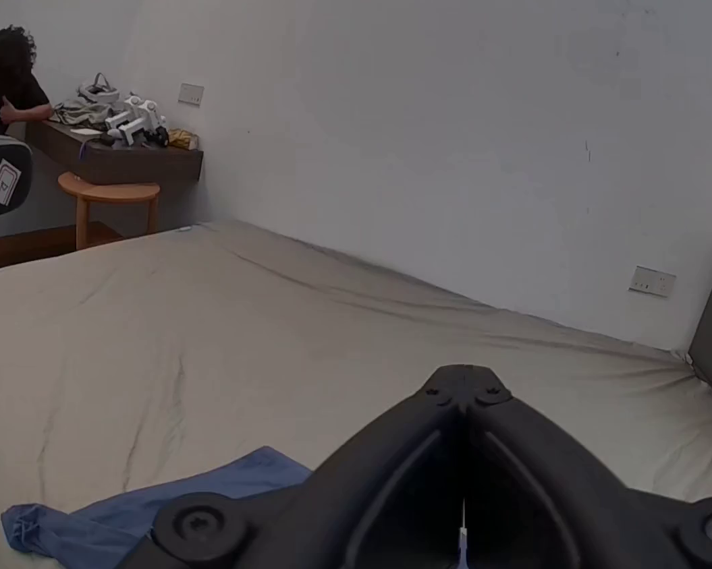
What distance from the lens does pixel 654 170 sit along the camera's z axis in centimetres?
100.5

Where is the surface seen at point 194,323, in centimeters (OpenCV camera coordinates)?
(-39.6, 10.6, 90.3)

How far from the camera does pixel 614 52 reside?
940mm

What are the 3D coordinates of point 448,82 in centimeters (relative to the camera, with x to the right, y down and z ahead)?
(30.8, -72.6, 121.5)

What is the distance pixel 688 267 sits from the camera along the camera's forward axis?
3.402ft

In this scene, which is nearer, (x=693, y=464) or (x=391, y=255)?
(x=693, y=464)

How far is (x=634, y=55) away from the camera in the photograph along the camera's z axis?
0.911m

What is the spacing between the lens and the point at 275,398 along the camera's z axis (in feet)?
2.428

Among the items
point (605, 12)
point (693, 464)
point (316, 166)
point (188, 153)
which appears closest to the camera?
point (693, 464)

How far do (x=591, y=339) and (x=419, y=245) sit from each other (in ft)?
2.416

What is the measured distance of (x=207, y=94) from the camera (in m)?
1.654

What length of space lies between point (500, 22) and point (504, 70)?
7.59 inches

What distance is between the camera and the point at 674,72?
2.832ft

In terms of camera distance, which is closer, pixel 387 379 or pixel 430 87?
pixel 387 379

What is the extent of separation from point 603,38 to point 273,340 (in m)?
1.443

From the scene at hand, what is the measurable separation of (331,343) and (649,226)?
114.8cm

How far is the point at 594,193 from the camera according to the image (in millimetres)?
1120

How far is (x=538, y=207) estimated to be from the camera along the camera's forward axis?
121.5cm

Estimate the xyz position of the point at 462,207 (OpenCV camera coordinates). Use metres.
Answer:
(0.382, -0.277, 1.323)

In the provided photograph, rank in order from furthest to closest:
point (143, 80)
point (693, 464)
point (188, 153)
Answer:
point (143, 80) → point (188, 153) → point (693, 464)

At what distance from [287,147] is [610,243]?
1339 millimetres

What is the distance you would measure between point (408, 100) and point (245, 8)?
974 mm

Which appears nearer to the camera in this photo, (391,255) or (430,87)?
(430,87)
